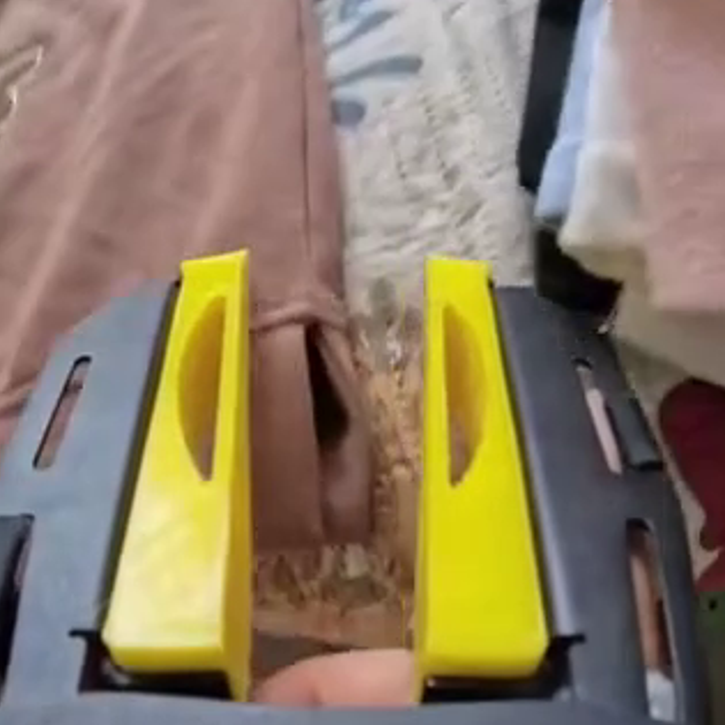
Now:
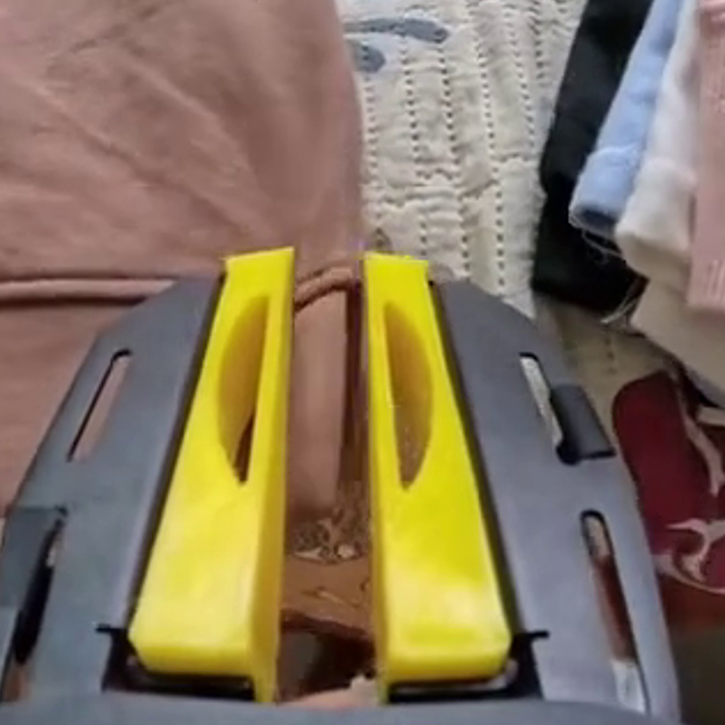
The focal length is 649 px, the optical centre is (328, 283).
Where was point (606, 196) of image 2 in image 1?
[557, 197]
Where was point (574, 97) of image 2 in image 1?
[538, 91]
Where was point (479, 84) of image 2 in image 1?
[460, 102]
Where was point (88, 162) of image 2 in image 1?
[116, 277]
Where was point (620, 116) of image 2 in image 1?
[572, 99]
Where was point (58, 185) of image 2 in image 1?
[96, 303]
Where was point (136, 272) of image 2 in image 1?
hidden
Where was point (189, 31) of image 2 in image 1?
[184, 135]
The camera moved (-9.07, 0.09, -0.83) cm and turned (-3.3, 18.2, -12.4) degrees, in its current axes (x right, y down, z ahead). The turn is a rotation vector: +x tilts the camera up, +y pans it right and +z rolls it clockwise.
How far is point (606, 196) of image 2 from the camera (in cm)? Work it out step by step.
Same point in image 1: (557, 197)
Lens distortion: too large to triangulate
Depth: about 23.2 cm
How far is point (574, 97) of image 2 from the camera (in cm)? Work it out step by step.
Same point in image 1: (538, 91)
Lens distortion: too large to triangulate
Depth: about 27.9 cm
